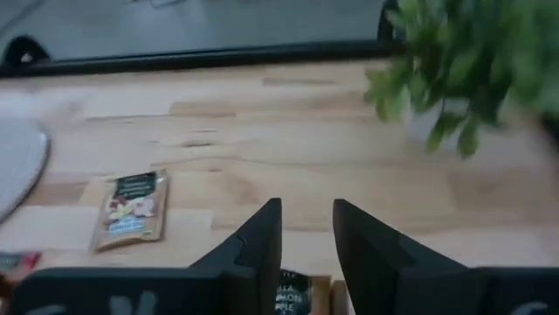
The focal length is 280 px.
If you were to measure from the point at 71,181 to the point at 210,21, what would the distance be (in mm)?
2376

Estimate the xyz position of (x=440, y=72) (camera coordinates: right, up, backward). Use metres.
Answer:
(0.120, 0.066, -0.212)

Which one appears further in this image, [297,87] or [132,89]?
[132,89]

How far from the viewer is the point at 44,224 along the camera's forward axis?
0.28m

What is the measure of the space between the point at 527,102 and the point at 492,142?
0.11m

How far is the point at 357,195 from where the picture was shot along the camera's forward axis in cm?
26.2

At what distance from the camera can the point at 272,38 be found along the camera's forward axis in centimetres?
209.2

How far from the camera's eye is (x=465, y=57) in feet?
0.64

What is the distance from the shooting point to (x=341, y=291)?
0.522ft

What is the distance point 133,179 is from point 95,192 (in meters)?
0.04

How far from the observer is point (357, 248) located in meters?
0.08

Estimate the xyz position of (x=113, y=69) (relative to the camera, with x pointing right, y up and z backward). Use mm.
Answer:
(-254, 136, -427)

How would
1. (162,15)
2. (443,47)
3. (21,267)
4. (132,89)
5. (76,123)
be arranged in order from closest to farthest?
(443,47) → (21,267) → (76,123) → (132,89) → (162,15)

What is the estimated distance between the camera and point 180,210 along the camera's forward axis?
27.2 centimetres

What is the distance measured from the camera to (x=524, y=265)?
0.21 m

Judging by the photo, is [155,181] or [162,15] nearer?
[155,181]

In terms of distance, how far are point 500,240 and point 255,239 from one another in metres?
0.24

